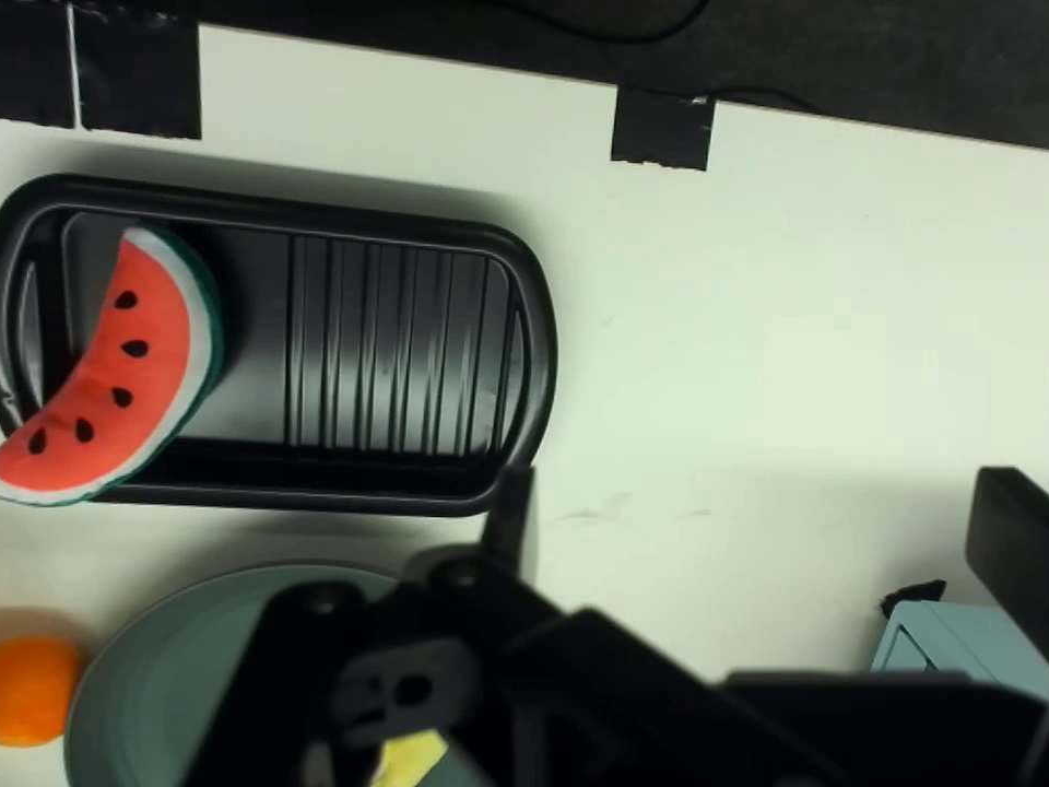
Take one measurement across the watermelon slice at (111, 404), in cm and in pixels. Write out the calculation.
True size ≈ 12.5 cm
Edges: (51, 505), (199, 258)
Size in the image = sqrt((199 - 51)^2 + (505 - 258)^2) = 288 px
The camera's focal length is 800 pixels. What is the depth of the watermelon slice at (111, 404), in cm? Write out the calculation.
Depth = focal length * true size / size in the image = 800 * 12.5 / 288 = 34.7 cm
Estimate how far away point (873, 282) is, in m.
0.438
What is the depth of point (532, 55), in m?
1.001
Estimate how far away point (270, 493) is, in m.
0.399
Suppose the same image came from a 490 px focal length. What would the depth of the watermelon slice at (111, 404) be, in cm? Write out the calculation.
Depth = focal length * true size / size in the image = 490 * 12.5 / 288 = 21.3 cm
